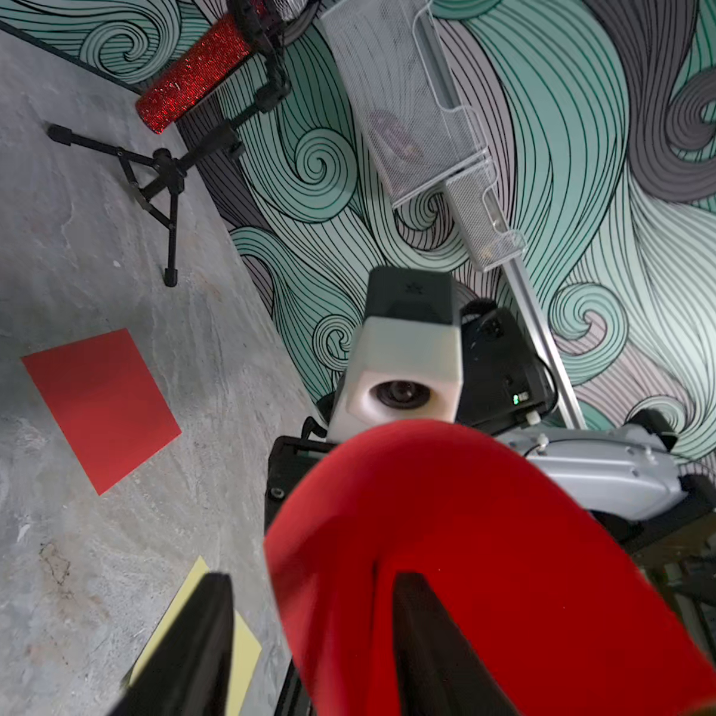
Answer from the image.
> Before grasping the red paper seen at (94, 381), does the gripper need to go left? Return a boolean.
True
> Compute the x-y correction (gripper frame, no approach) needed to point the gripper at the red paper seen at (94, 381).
Left 198 mm; down 90 mm
